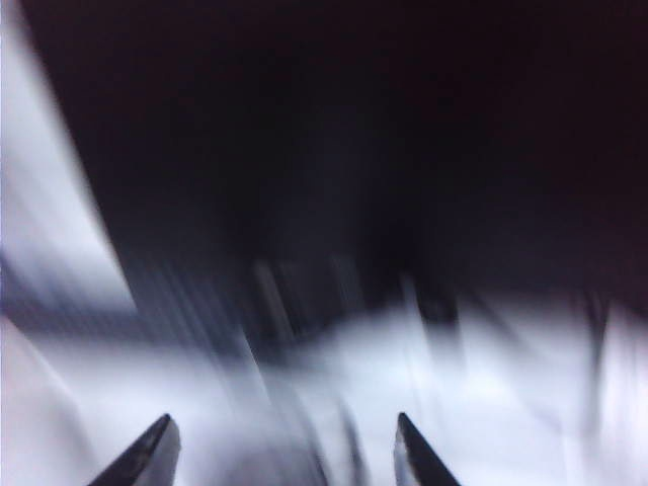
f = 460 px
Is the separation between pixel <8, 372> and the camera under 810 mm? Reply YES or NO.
YES
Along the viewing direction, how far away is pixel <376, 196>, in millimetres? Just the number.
366
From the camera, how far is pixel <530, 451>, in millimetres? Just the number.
403
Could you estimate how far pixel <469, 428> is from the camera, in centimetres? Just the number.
43.3
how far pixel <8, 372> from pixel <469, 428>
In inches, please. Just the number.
22.6
